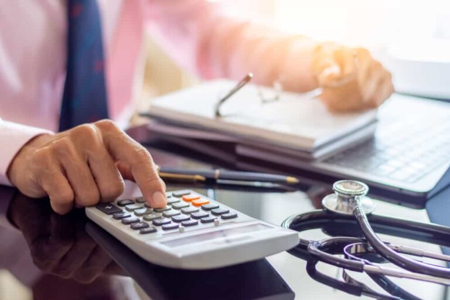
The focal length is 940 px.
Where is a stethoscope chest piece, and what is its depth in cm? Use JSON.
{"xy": [348, 197], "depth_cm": 81.2}
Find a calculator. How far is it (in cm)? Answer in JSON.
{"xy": [191, 232], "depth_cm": 72.1}
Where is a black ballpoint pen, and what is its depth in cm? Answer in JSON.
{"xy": [222, 175], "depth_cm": 91.5}
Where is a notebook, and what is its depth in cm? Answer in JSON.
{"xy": [263, 118], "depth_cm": 104.6}
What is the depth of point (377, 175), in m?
0.911
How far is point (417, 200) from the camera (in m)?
0.870
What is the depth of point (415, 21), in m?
1.473
